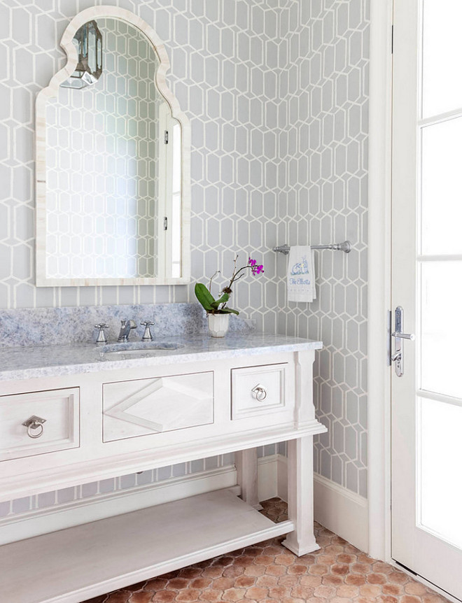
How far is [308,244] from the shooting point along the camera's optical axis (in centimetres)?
226

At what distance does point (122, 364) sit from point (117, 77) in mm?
1206

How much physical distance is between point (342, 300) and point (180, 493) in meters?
1.12

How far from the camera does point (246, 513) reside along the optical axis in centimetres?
202

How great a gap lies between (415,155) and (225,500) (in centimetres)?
161

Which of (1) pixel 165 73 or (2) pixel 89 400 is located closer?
(2) pixel 89 400

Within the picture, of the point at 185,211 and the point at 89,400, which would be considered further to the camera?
the point at 185,211

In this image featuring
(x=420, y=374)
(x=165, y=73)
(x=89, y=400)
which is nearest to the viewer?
(x=89, y=400)

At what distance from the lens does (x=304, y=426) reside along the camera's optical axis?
188 cm

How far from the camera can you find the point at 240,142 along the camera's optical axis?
2311mm

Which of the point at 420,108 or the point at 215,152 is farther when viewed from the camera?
the point at 215,152

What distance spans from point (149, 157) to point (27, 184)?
506 millimetres

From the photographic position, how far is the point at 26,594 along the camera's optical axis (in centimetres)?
152

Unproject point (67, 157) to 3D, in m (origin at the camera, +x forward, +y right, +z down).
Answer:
(1.89, -0.63, -0.56)

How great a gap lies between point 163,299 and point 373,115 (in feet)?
3.69

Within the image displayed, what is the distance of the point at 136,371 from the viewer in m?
1.56

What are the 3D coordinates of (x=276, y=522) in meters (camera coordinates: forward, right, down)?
(2.16, 0.20, 0.98)

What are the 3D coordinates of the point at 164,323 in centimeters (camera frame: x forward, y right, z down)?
(210, -28, 9)

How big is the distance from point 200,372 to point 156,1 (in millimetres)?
1583

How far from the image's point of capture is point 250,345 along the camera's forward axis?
1822 millimetres

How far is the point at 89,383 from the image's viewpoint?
4.85ft

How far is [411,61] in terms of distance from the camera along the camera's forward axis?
174 cm

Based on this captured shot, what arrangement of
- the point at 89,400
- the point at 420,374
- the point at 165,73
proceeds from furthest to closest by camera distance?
the point at 165,73
the point at 420,374
the point at 89,400
